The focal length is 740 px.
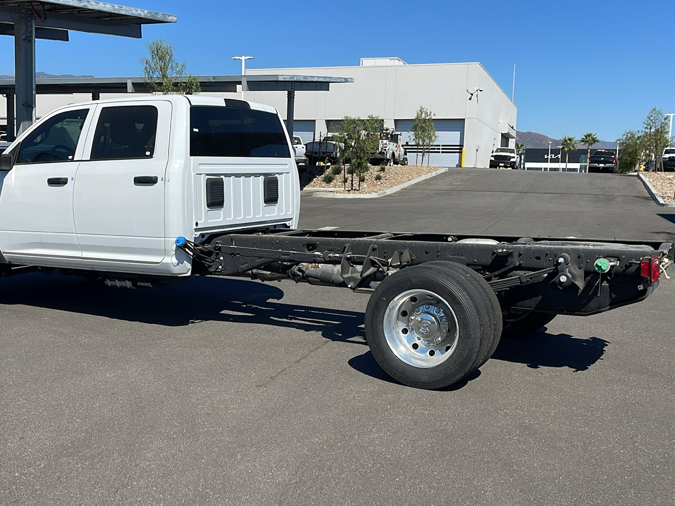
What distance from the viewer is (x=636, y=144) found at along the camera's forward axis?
5015 cm

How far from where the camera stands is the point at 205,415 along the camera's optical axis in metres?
4.78

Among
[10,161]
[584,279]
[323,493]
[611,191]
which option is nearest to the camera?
[323,493]

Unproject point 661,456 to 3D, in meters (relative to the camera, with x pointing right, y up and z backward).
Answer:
(1.85, -1.16, -4.32)

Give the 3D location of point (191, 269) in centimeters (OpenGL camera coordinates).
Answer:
(-136, -15, -681)

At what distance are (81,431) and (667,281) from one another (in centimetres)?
895

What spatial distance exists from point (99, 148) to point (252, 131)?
1508mm

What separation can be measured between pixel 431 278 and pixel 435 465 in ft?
5.12

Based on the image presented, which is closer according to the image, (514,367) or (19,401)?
(19,401)

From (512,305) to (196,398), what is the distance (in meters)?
2.53

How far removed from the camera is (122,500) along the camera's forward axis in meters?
3.60

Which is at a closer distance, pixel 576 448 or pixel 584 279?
pixel 576 448

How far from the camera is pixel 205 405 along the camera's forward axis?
498cm

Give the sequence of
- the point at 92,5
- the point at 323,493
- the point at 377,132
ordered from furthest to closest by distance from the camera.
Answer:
the point at 377,132
the point at 92,5
the point at 323,493

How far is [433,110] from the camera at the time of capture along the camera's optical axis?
6644 centimetres

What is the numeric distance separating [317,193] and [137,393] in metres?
27.4

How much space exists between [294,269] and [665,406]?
310cm

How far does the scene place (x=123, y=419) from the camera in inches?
184

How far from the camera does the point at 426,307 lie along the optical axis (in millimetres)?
5433

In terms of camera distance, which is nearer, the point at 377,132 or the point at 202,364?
the point at 202,364

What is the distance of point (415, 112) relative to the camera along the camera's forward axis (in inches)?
2612

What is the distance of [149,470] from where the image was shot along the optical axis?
3.94 metres

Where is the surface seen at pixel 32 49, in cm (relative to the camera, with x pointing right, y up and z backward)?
(-956, 637, -2272)
